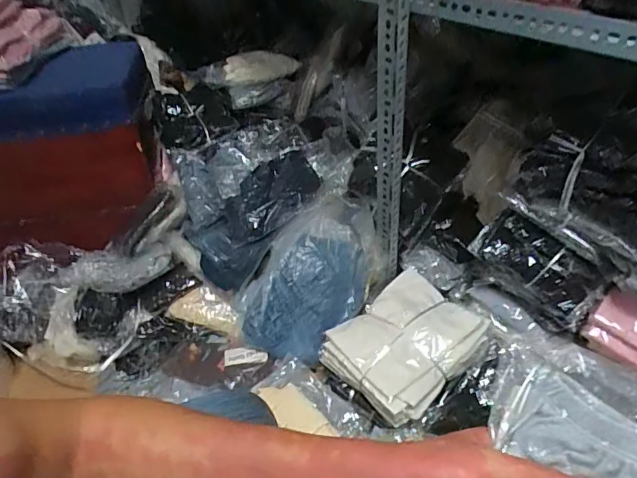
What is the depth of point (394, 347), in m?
0.910
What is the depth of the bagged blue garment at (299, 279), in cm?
103.8
